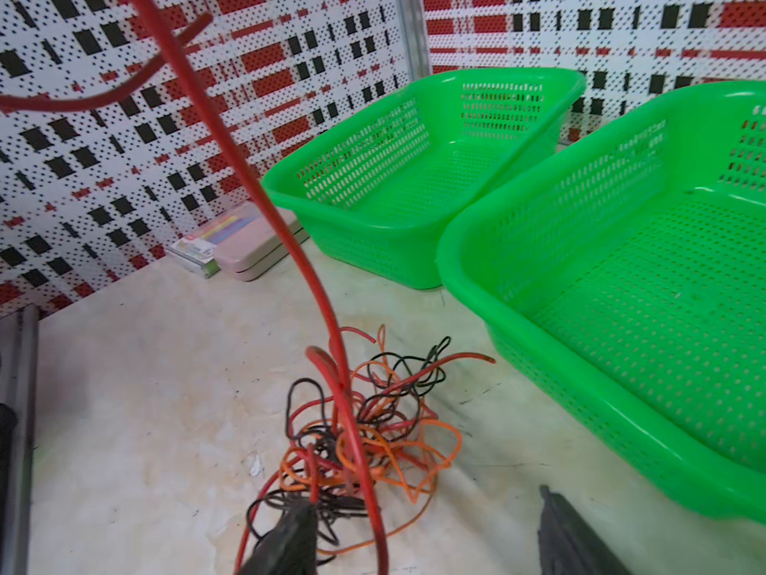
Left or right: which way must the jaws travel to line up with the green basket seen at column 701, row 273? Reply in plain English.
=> That's right.
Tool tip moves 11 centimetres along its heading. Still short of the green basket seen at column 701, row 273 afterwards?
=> yes
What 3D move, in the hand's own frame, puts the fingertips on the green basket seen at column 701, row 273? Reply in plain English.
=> The gripper should go 24.5 centimetres to the right, 2.2 centimetres down and 24.9 centimetres forward.
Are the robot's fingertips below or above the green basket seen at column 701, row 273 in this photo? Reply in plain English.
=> In the photo, the robot's fingertips are below the green basket seen at column 701, row 273.
